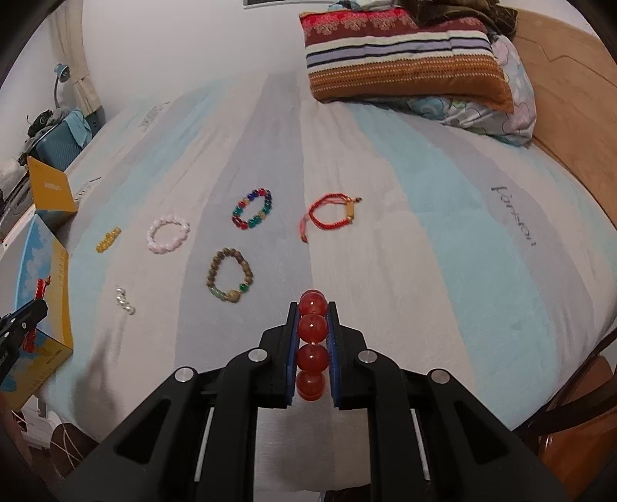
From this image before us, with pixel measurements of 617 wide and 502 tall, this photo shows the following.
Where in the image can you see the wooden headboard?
[571,97]

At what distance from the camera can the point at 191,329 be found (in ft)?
0.69

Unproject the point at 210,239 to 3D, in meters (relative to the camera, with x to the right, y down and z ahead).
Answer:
(-0.134, -0.015, 0.284)

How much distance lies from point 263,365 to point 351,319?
0.16 m

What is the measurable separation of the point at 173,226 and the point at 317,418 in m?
0.31

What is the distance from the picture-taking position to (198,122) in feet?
2.04

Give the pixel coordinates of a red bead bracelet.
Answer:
(312, 328)

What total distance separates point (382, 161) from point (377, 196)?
11.2 centimetres

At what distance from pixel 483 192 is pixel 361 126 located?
33.1cm

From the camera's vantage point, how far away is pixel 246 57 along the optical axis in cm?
82.1

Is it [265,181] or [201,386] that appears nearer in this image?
[201,386]

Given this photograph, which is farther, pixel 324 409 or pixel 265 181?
pixel 265 181

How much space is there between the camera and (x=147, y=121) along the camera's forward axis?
72.3cm

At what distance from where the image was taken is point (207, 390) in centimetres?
6.1

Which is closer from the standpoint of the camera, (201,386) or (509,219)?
(201,386)

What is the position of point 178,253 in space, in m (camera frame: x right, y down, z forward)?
(-0.176, 0.002, 0.271)

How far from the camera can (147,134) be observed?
646 mm

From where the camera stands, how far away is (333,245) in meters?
0.27

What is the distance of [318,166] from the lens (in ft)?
1.26
